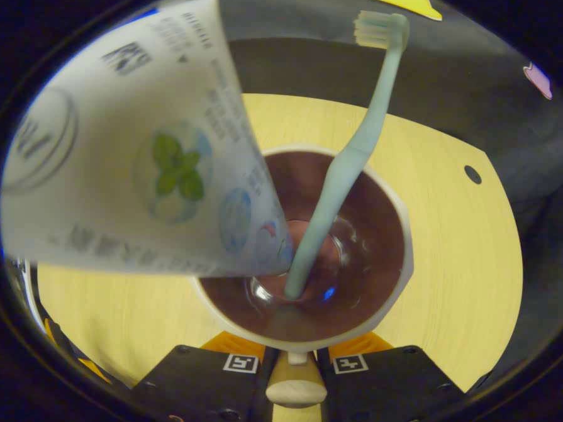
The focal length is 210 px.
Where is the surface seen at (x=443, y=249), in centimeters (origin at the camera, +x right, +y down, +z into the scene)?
(19.0, 5.0, 17.5)

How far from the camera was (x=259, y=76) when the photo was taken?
311 millimetres

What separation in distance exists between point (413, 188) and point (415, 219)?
0.165 ft

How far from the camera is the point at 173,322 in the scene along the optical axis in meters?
0.15

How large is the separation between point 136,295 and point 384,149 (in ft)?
1.24

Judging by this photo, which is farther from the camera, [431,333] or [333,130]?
[333,130]

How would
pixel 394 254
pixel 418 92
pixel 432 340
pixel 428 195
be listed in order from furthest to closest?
pixel 418 92
pixel 428 195
pixel 432 340
pixel 394 254

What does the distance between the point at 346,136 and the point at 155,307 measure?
1.103 feet

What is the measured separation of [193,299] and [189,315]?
0.067 feet

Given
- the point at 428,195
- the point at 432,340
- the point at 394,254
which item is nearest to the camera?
the point at 394,254

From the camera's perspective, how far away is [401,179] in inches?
8.62

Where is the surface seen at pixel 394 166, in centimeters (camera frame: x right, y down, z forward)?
(14.6, -6.9, 22.9)

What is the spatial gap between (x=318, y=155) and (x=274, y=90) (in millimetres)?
372

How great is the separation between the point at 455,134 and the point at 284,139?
40.5 centimetres

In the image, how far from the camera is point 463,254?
16.9cm

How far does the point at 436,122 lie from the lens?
29.3cm

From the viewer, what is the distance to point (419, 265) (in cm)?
17.0

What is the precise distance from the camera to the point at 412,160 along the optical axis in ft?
0.77

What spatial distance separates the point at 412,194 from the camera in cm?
20.9

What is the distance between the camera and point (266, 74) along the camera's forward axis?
1.001ft

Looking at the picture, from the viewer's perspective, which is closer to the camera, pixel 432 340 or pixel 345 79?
pixel 432 340

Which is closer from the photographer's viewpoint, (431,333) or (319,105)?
(431,333)

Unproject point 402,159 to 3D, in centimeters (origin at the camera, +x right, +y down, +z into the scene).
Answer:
(16.7, -8.4, 23.5)
